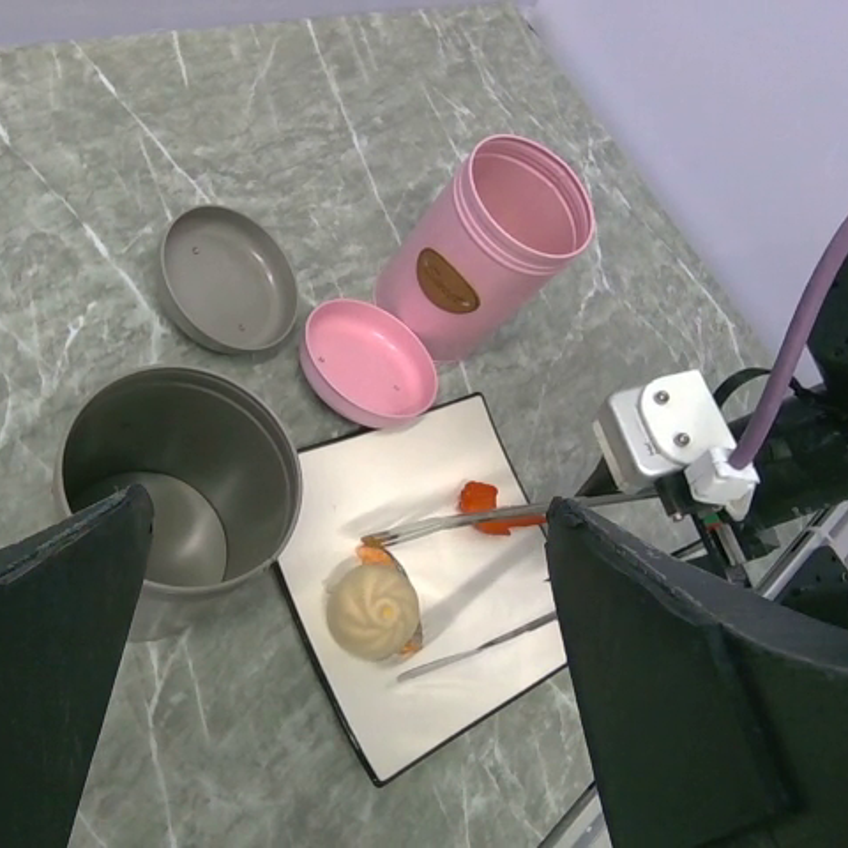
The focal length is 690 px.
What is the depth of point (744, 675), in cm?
7.0
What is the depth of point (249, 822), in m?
0.40
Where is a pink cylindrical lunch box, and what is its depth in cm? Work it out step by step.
Location: (449, 272)
Edges: (409, 325), (563, 162)
Span in pixels = sqrt((563 - 409)^2 + (325 - 162)^2) = 224 px
Real span: about 16.5 cm
Distance = focal length * real span / span in pixels = 690 * 16.5 / 224 = 50.8 cm
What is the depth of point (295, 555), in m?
0.45
